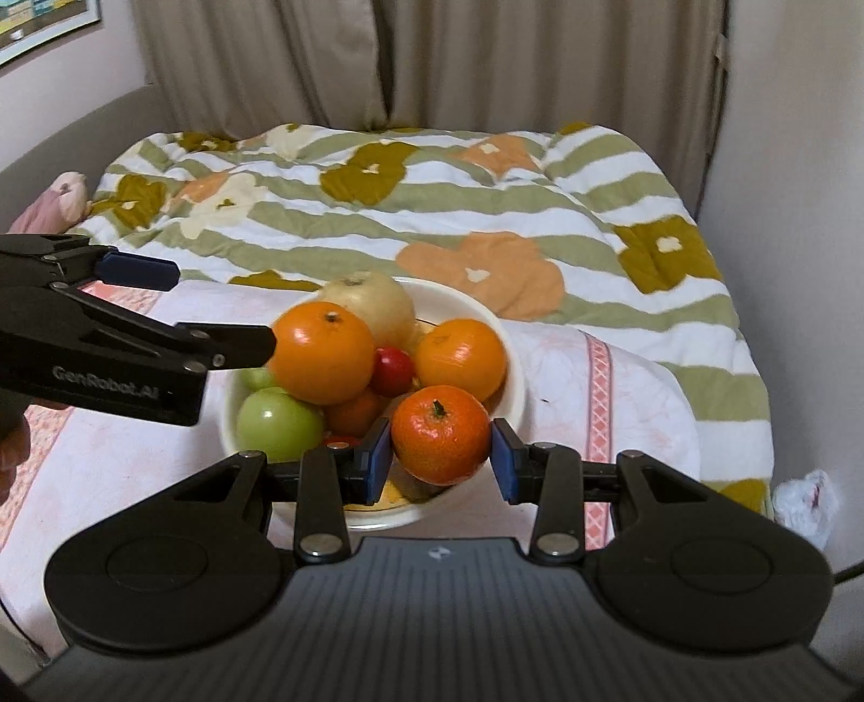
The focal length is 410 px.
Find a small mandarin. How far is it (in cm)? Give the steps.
Location: (440, 435)
Edges: (396, 455), (488, 414)
Size in the image = sqrt((488 - 396)^2 + (455 - 414)^2) = 101 px
Actual size: about 3.4 cm
Distance from the camera = focal length * actual size / size in the image = 410 * 3.4 / 101 = 13.8 cm
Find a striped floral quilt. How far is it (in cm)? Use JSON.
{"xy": [432, 216], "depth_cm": 76.8}
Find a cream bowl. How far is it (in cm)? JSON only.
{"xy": [513, 378], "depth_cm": 24.4}
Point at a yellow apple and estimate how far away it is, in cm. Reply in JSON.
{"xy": [373, 303], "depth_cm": 25.6}
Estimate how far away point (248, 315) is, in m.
0.350
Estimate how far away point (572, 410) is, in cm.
26.2
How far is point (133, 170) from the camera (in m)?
1.012
